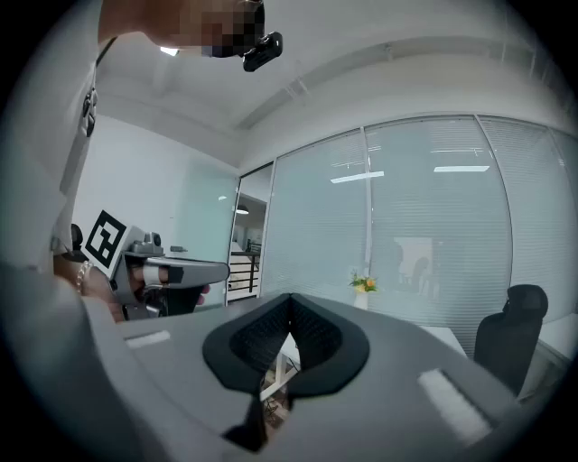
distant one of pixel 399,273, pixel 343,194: pixel 343,194
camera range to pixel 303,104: 1.56 metres
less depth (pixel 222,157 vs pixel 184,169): pixel 184,169
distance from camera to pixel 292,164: 1.50 metres
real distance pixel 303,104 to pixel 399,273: 2.28 metres
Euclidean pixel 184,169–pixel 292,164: 1.61 metres
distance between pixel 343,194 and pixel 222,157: 2.13 metres
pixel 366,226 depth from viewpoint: 0.91 metres
